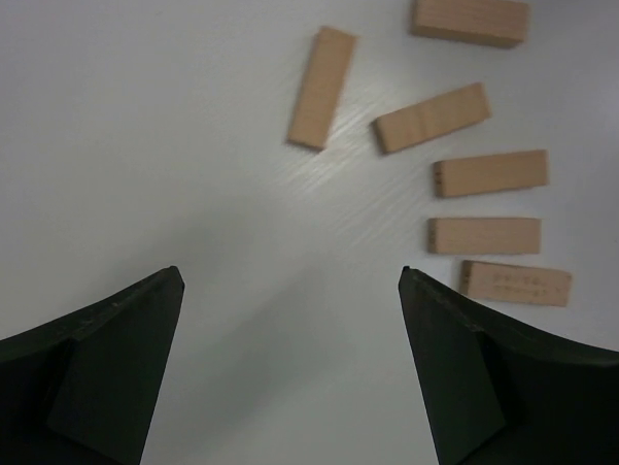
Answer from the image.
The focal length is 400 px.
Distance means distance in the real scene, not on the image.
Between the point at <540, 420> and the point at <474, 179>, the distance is 23 centimetres.
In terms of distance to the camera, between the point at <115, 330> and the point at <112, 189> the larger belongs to the point at <112, 189>.
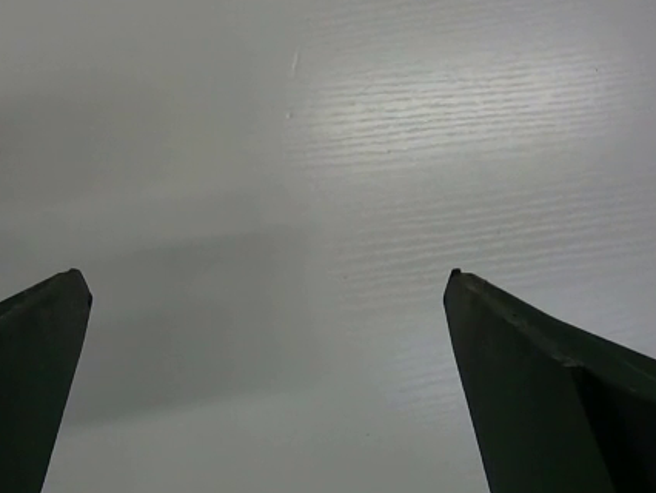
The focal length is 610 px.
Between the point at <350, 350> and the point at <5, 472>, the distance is 17 centimetres.
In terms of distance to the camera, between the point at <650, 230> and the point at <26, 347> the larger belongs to the point at <650, 230>.
